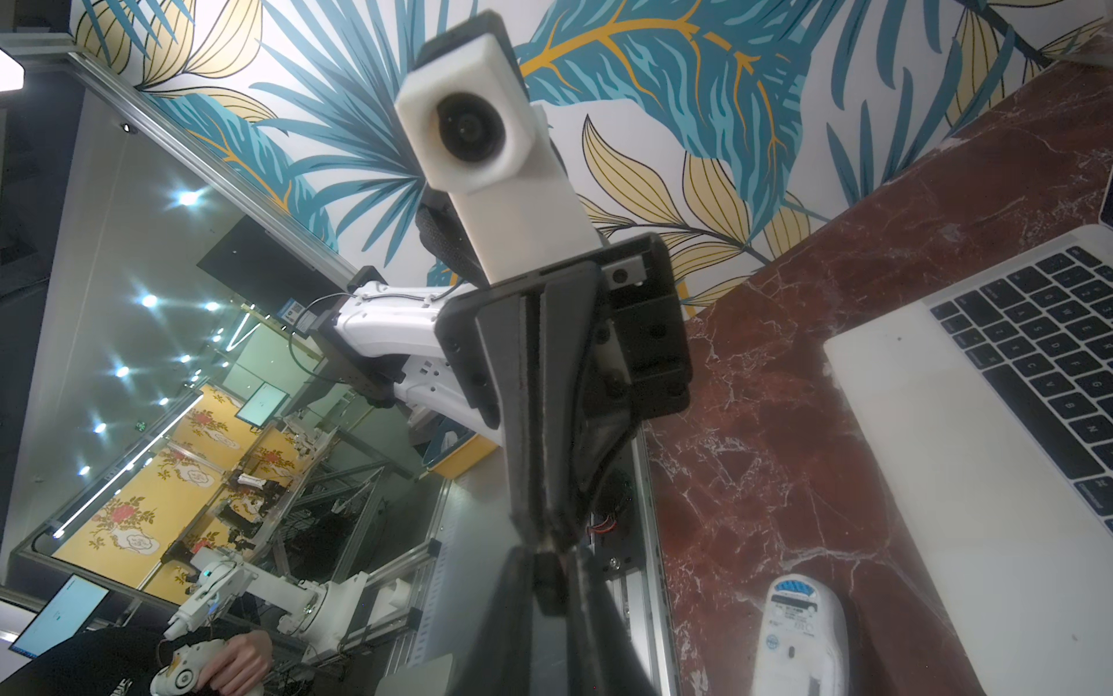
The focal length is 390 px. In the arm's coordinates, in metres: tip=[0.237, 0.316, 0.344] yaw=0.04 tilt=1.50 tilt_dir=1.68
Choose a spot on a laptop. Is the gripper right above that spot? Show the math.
Laptop: pixel (963, 421)
Spot straight below the gripper: (550, 566)
Error right in the picture ≈ 0.164 m
Error up in the picture ≈ 0.187 m
Picture right, in the arm's axes = (cos(yaw), sin(yaw)) = (cos(0.04), sin(0.04)) = (0.999, 0.040)
Picture up, in the arm's axes = (-sin(yaw), cos(yaw)) = (-0.040, 0.999)
Move = error right · picture right + error up · picture up = 0.164 · (0.999, 0.040) + 0.187 · (-0.040, 0.999) = (0.156, 0.193) m
Goal = tip + move = (0.237, 0.316) + (0.156, 0.193) = (0.393, 0.509) m
Length of the move = √(0.156² + 0.193²) = 0.248 m
Lined up (within 0.02 m)? 0.248 ≥ 0.02, so no
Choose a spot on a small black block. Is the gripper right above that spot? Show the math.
Small black block: pixel (546, 582)
Spot straight below the gripper: (550, 566)
Error right in the picture ≈ 0.004 m
Error up in the picture ≈ -0.008 m
Picture right, in the arm's axes = (cos(yaw), sin(yaw)) = (cos(0.04), sin(0.04)) = (0.999, 0.040)
Picture up, in the arm's axes = (-sin(yaw), cos(yaw)) = (-0.040, 0.999)
Move = error right · picture right + error up · picture up = 0.004 · (0.999, 0.040) + (-0.008) · (-0.040, 0.999) = (0.004, -0.008) m
Goal = tip + move = (0.237, 0.316) + (0.004, -0.008) = (0.241, 0.308) m
Length of the move = √(0.004² + (-0.008)²) = 0.009 m
Lined up (within 0.02 m)? 0.009 < 0.02, so yes
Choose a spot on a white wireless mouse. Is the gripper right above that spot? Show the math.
White wireless mouse: pixel (797, 640)
Spot straight below the gripper: (550, 566)
Error right in the picture ≈ -0.025 m (measured in the arm's xy plane; from this camera angle, the point appears right of the landing spot)
Error up in the picture ≈ 0.089 m (measured in the arm's xy plane; from this camera angle, the point appears below the landing spot)
Picture right, in the arm's axes = (cos(yaw), sin(yaw)) = (cos(0.04), sin(0.04)) = (0.999, 0.040)
Picture up, in the arm's axes = (-sin(yaw), cos(yaw)) = (-0.040, 0.999)
Move = error right · picture right + error up · picture up = -0.025 · (0.999, 0.040) + 0.089 · (-0.040, 0.999) = (-0.029, 0.088) m
Goal = tip + move = (0.237, 0.316) + (-0.029, 0.088) = (0.208, 0.404) m
Length of the move = √((-0.029)² + 0.088²) = 0.093 m
Lined up (within 0.02 m)? 0.093 ≥ 0.02, so no
